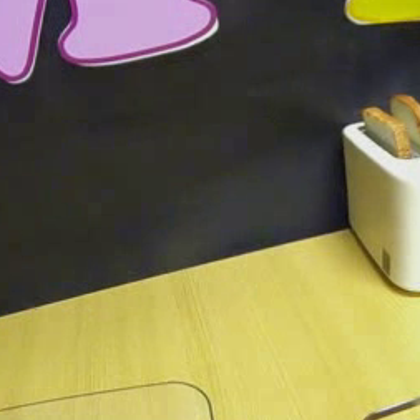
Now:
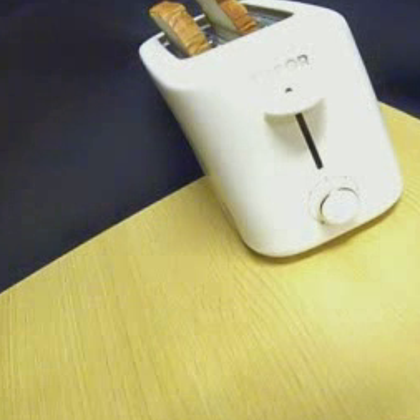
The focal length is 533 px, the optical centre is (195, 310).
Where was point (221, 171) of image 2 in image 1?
[398, 231]
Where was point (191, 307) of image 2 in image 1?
[347, 308]
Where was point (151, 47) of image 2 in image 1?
[356, 134]
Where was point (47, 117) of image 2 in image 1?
[277, 159]
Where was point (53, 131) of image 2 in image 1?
[276, 170]
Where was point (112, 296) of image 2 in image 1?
[284, 290]
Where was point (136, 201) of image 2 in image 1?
[300, 232]
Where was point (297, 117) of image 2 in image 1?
out of view
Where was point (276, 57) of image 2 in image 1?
out of view
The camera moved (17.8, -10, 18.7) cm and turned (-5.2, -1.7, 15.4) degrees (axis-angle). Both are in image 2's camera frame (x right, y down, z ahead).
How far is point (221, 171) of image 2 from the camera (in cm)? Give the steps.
Match in image 1: (398, 231)
Lens distortion: too large to triangulate
Depth by eye ~ 33.3 cm
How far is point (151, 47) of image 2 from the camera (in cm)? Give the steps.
Match in image 1: (356, 134)
Lens distortion: too large to triangulate
Depth by eye ~ 38.7 cm
